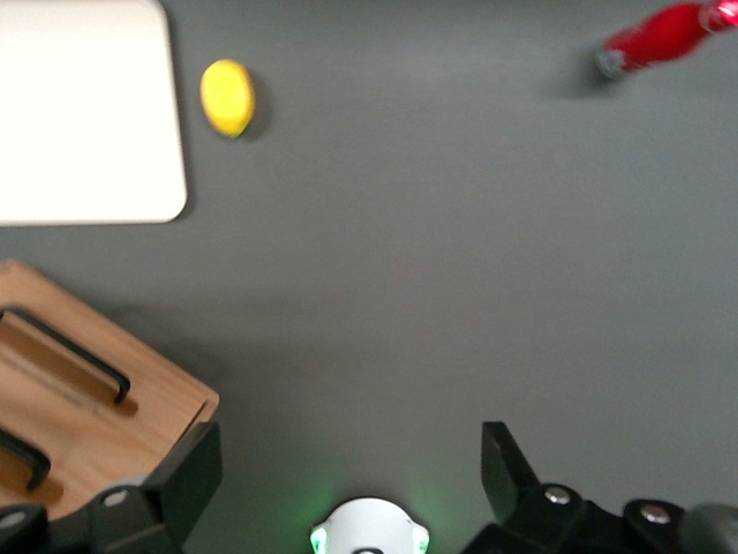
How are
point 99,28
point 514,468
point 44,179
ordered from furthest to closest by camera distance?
point 44,179
point 99,28
point 514,468

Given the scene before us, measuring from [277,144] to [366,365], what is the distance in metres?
0.331

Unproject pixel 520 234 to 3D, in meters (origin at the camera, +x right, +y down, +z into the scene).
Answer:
(0.200, -0.058, 0.606)

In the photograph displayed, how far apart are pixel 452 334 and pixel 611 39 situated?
421mm

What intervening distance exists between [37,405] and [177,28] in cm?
45.5

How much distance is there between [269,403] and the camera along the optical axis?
2.199 feet

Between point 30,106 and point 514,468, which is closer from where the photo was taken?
point 514,468

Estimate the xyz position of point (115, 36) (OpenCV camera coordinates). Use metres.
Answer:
(-0.314, -0.293, 0.534)

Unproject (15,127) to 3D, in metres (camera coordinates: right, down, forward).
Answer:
(-0.456, -0.191, 0.560)

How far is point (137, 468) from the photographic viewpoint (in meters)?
0.467

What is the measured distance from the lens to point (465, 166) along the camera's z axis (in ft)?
1.908

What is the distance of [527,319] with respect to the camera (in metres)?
0.638

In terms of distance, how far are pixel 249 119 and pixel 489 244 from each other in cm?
35.5

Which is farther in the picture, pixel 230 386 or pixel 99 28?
pixel 230 386

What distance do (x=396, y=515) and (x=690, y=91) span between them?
726mm

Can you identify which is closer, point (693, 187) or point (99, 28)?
point (99, 28)

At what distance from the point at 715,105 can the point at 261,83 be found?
0.580m

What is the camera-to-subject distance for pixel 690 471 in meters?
0.711

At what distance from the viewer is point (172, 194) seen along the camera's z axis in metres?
0.582

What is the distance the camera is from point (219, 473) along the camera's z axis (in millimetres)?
139

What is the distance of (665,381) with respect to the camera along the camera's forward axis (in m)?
0.667

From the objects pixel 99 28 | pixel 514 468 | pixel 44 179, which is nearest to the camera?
pixel 514 468

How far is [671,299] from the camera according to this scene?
63.3 cm
